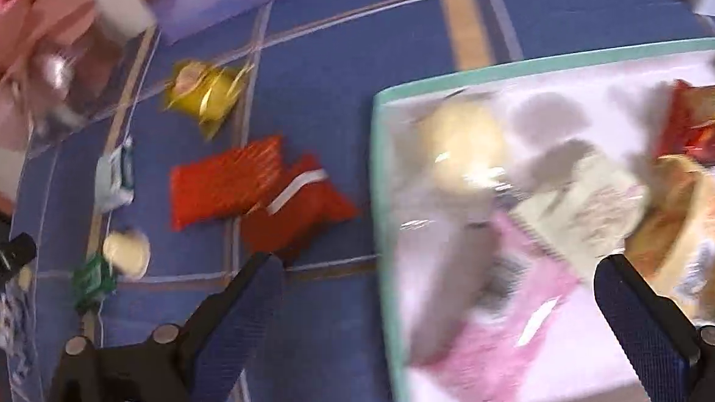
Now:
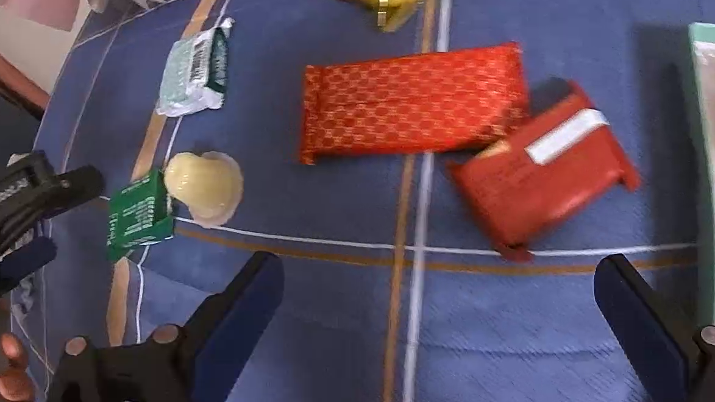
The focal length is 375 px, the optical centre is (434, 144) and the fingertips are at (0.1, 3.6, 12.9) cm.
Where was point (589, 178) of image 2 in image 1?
[296, 220]
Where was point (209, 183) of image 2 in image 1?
[129, 250]
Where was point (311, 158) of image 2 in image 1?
[180, 225]
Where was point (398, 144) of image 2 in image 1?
[217, 211]
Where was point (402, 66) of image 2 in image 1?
[218, 162]
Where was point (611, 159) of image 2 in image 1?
[315, 204]
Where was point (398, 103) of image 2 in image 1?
[216, 186]
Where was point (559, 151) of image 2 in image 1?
[282, 205]
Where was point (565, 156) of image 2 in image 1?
[284, 208]
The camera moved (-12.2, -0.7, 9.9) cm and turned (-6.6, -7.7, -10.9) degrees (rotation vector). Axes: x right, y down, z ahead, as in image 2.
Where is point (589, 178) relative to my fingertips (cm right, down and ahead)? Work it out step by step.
In image 1: (296, 220)
Lens distortion: too large to triangulate
Depth: about 14.0 cm
Right of the camera: about 6.1 cm
Down from the camera: about 1.4 cm
From the fingertips = (right, down, depth) - fingertips = (6.1, 1.4, 14.0) - (0.1, 3.6, 12.9) = (6.0, -2.2, 1.1) cm
Is that point where the fingertips would close? no
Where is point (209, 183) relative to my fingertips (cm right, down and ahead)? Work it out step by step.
In image 1: (129, 250)
Lens distortion: too large to triangulate
Depth: about 18.5 cm
Right of the camera: about -12.9 cm
Down from the camera: about 2.2 cm
From the fingertips = (right, down, depth) - fingertips = (-12.9, 2.2, 18.5) - (0.1, 3.6, 12.9) = (-13.0, -1.4, 5.6) cm
Is that point where the fingertips would close? no
